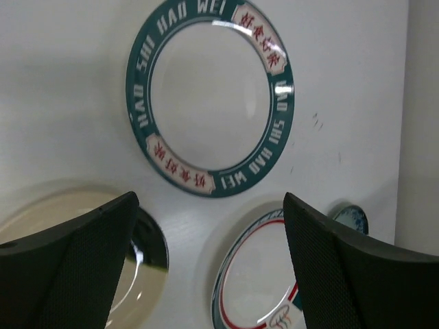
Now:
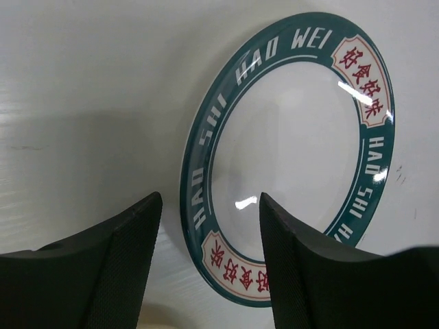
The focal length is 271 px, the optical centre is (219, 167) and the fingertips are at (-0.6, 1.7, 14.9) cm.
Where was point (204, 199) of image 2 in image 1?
[145, 109]
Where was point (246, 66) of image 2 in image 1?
[165, 21]
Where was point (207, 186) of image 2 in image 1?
[147, 102]
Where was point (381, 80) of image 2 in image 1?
[274, 38]
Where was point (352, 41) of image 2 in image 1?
[243, 7]
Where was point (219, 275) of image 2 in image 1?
[162, 165]
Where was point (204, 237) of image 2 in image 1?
[147, 135]
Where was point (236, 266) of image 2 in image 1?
[177, 164]
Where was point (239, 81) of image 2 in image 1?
[161, 31]
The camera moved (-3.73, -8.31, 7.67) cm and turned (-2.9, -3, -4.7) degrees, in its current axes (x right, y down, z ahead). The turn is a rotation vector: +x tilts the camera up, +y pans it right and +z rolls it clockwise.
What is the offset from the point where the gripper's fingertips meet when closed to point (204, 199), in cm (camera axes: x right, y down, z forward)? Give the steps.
Same point in image 1: (145, 109)
Lens distortion: small
Without the rotation = (145, 109) rotated by (2.9, 3, 4.7) degrees = (165, 90)
Parallax in y = 90 - 199 = -109 px
Pixels from centre = 90 - 167 = -77 px
Depth = (focal length * move down - pixels from centre * move ahead) / parallax = (271 * (-8.31) - (-77) * 7.67) / (-109) = (-2252.01 - (-590.59)) / (-109) = -1661.42 / (-109) = 15.2 cm
Right of the camera = (x - centre x) * depth / focal length = (204 - 219) * 15.2 / 271 = -0.8 cm
Down from the camera = (y - centre y) * depth / focal length = (199 - 167) * 15.2 / 271 = 1.8 cm
From the fingertips = (right, down, depth) - fingertips = (-0.8, 1.8, 15.2) - (-0.6, 1.7, 14.9) = (-0.2, 0.1, 0.3) cm
Is that point where the fingertips would close? yes
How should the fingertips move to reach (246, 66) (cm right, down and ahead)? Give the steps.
Same point in image 1: (165, 21)
Lens distortion: small
Without the rotation = (165, 21) rotated by (2.9, 3, 4.7) degrees = (191, 1)
Parallax in y = 1 - 66 = -65 px
Pixels from centre = 1 - 167 = -166 px
Depth = (focal length * move down - pixels from centre * move ahead) / parallax = (271 * (-8.31) - (-166) * 7.67) / (-65) = (-2252.01 - (-1273.22)) / (-65) = -978.79 / (-65) = 15.1 cm
Right of the camera = (x - centre x) * depth / focal length = (246 - 219) * 15.1 / 271 = 1.5 cm
Down from the camera = (y - centre y) * depth / focal length = (66 - 167) * 15.1 / 271 = -5.6 cm
From the fingertips = (right, down, depth) - fingertips = (1.5, -5.6, 15.1) - (-0.6, 1.7, 14.9) = (2.1, -7.3, 0.2) cm
Is that point where the fingertips would close? no
